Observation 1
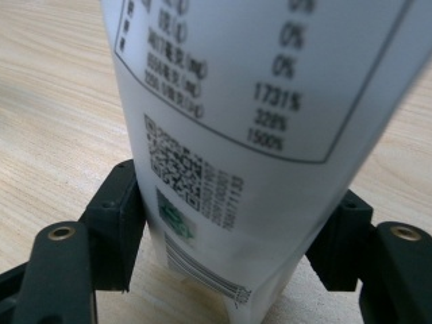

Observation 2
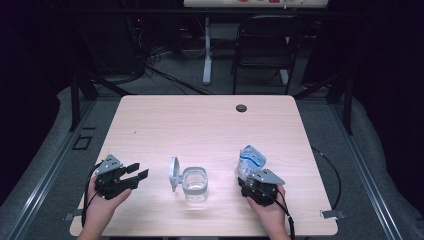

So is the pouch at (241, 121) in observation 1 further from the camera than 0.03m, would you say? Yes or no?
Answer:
Yes
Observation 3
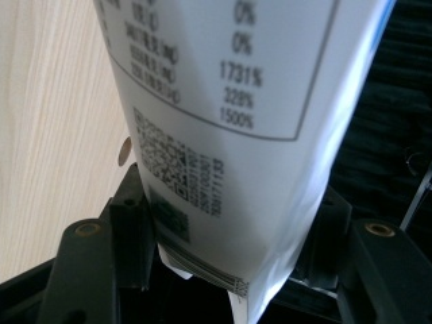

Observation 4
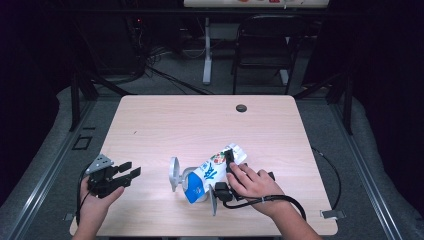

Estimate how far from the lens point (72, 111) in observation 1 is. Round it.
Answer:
0.17m
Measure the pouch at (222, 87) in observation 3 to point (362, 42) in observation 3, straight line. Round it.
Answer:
0.02m
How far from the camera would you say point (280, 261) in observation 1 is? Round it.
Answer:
0.07m
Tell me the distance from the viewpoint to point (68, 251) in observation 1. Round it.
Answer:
0.06m
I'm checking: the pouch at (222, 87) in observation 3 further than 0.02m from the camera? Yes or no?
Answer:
Yes
